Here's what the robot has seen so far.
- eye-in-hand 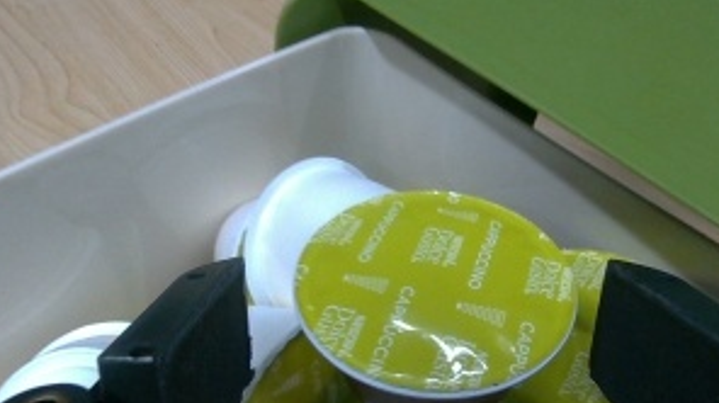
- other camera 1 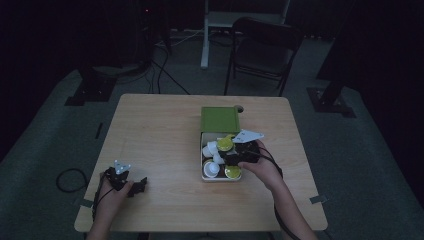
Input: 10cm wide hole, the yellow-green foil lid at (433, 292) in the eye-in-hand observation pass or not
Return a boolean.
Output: True
